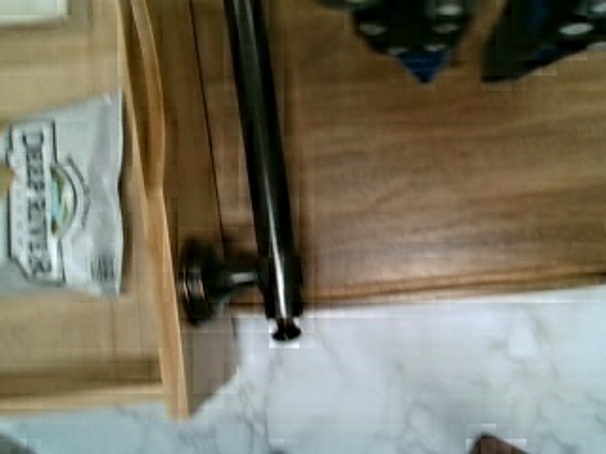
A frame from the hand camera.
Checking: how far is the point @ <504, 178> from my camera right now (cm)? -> ~36.8 cm
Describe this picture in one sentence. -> A wooden drawer with a long black bar handle stands open above a pale marbled surface, with a Deep River bag lying inside it and dark gripper parts at the top edge.
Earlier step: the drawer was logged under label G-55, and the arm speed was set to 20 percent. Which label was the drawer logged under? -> G-55
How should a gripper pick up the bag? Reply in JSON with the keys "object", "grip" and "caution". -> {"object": "grey and white bag", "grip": "pinch it gently by an edge", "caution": "avoid squeezing the middle, which could crush the contents or burst the bag"}
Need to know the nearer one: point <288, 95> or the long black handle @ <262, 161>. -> the long black handle @ <262, 161>
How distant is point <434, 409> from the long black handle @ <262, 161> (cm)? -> ~20.5 cm
